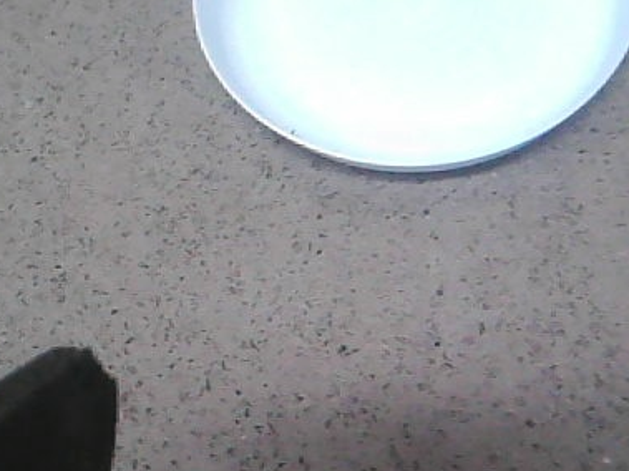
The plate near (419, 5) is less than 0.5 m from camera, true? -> yes
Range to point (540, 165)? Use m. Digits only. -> 0.309
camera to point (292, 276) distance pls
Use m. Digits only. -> 0.302
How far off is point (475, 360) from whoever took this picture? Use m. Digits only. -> 0.278
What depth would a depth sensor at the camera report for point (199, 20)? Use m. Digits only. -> 0.337
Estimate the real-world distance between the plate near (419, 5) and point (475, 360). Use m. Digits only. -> 0.162
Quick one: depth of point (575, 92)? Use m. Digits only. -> 0.309
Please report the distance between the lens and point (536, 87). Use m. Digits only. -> 0.321
